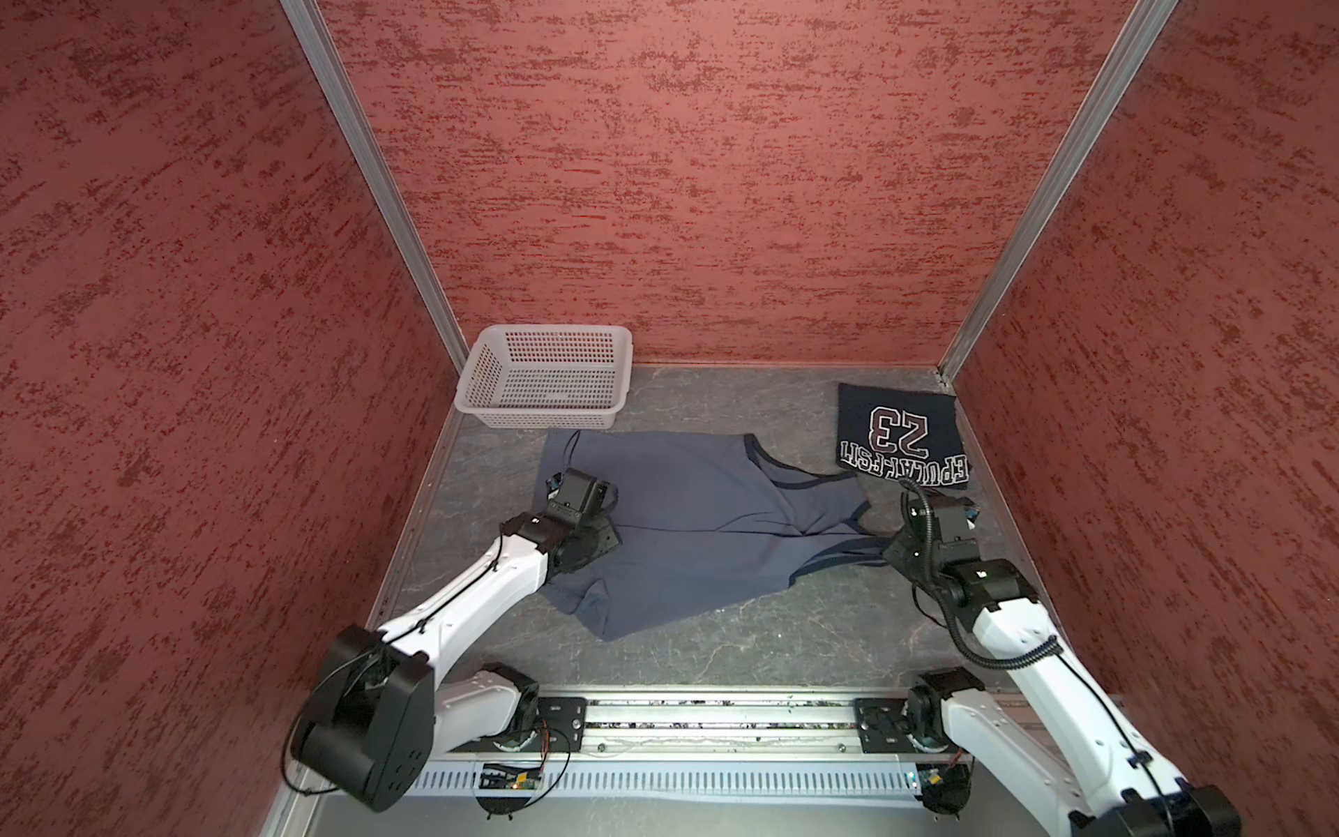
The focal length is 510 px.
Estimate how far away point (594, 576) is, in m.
0.889
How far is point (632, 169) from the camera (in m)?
0.897
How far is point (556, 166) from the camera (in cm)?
89.1
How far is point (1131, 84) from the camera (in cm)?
77.8
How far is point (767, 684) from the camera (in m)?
0.793
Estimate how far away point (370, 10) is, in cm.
73.0
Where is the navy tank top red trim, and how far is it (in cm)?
(915, 437), 108.3 cm
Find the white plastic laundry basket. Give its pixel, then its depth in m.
(561, 378), 1.205 m
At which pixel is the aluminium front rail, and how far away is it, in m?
(621, 725), 0.765 m
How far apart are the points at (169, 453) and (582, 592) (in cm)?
55.8
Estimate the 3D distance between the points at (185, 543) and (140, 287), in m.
0.278
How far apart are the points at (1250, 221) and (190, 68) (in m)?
1.258
